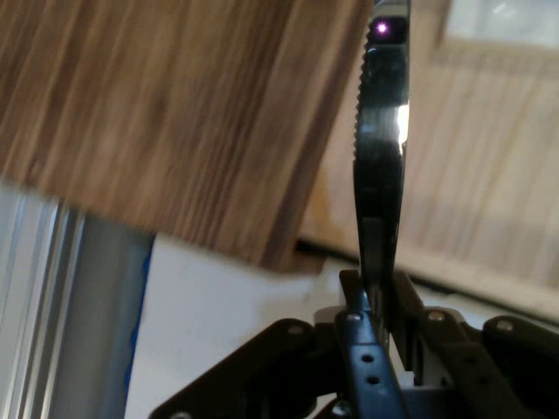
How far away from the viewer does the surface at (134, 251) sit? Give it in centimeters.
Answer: 52.0 centimeters
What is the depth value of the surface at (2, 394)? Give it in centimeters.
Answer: 52.0 centimeters
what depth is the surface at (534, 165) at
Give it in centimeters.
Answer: 42.7 centimeters
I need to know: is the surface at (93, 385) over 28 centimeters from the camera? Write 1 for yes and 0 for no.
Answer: 1
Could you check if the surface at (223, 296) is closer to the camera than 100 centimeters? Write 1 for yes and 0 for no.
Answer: 1
